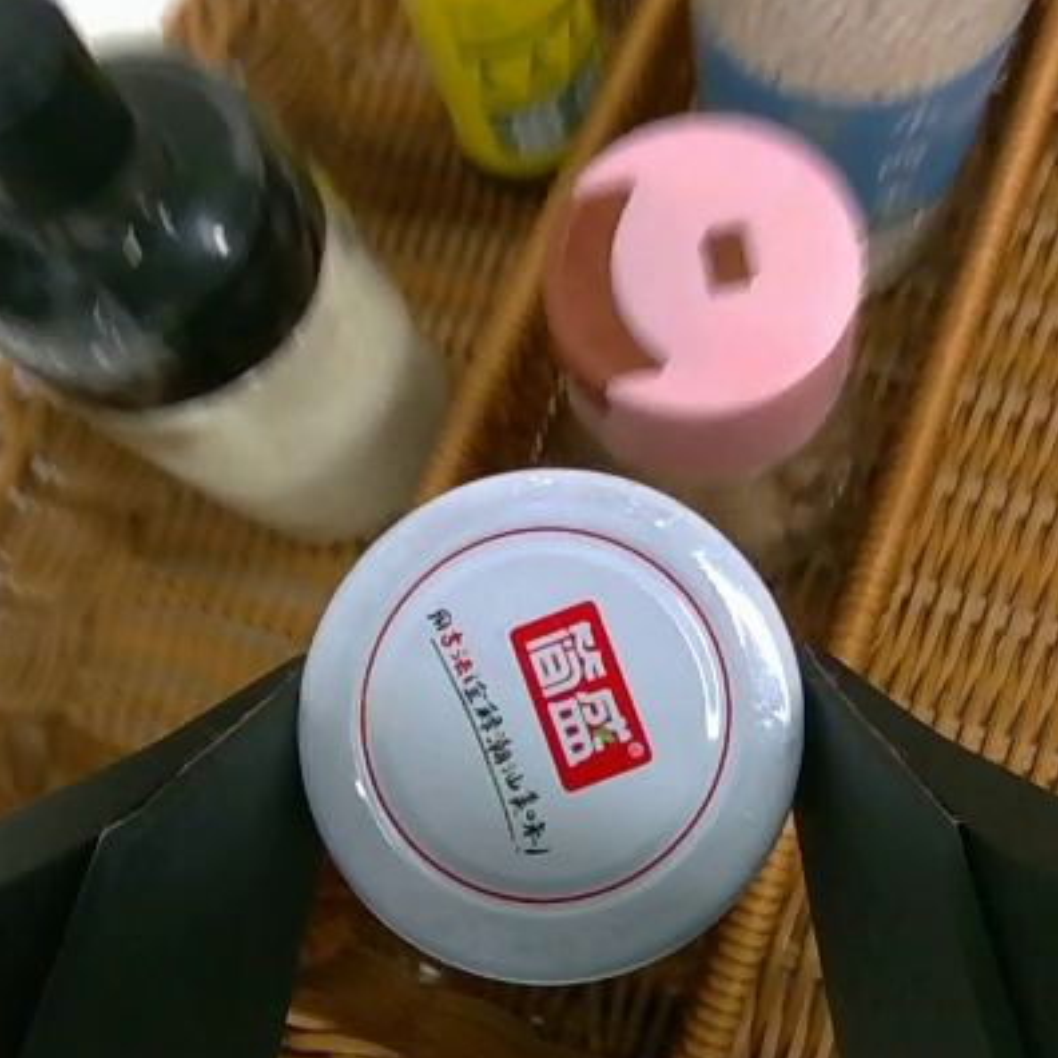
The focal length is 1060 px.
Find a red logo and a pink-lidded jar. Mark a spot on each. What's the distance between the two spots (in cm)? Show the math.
Red logo: at (565, 650), depth ~ 12.4 cm
Pink-lidded jar: at (706, 249), depth ~ 15.2 cm
Gap across the image ~ 5.8 cm
Depth gap = 15.2 - 12.4 = 2.8 cm
Straight-line distance = sqrt(gap across the image**2 + depth gap**2) = sqrt(5.8**2 + 2.8**2) = 6.4 cm
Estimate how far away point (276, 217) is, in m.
0.166
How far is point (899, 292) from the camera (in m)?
0.259
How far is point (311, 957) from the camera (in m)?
0.216
